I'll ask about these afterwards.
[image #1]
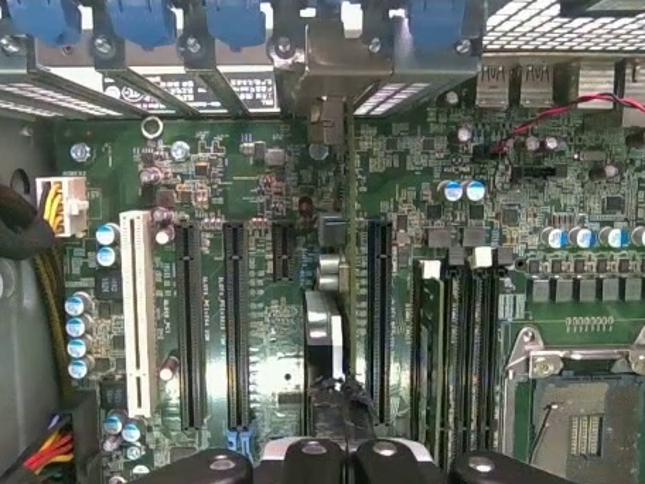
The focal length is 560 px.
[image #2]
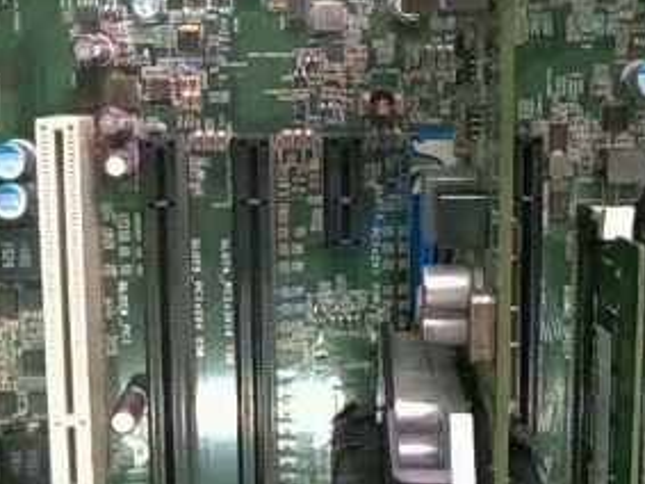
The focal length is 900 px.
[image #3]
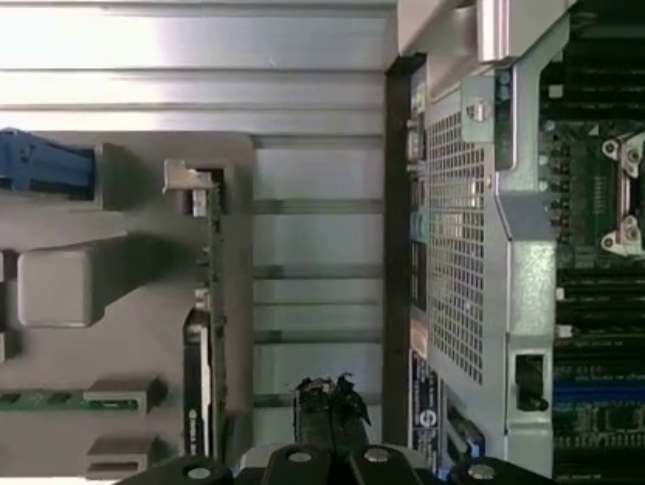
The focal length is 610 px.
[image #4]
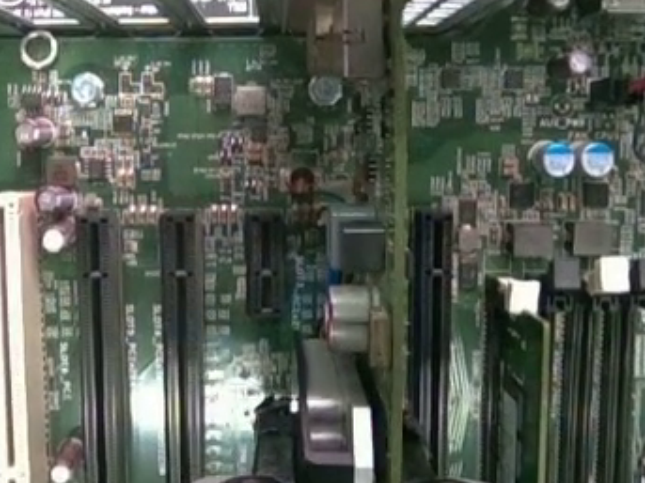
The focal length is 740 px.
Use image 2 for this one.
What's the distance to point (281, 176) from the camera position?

20.8cm.

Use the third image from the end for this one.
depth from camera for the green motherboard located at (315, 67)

20.4cm.

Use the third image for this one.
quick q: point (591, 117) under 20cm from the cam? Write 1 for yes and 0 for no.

0

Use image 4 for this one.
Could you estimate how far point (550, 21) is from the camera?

18.1cm.

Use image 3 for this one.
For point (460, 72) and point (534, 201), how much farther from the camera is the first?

5.6cm.

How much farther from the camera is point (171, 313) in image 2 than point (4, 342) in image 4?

3.9cm.

